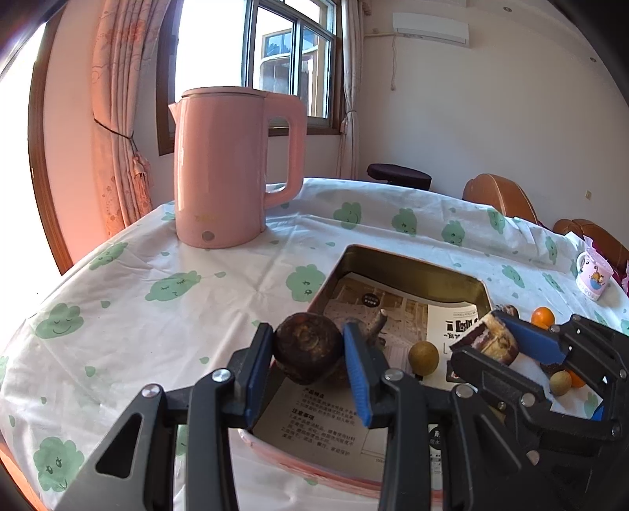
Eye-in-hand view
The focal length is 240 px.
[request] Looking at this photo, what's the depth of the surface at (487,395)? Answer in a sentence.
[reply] The depth is 7 cm.
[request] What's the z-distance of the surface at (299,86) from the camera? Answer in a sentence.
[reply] It's 143 cm away.
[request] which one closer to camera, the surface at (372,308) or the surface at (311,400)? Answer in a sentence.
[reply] I'd say the surface at (311,400).
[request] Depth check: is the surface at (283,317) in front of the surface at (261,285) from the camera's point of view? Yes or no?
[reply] yes
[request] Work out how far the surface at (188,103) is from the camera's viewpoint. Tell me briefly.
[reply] Roughly 21 cm.
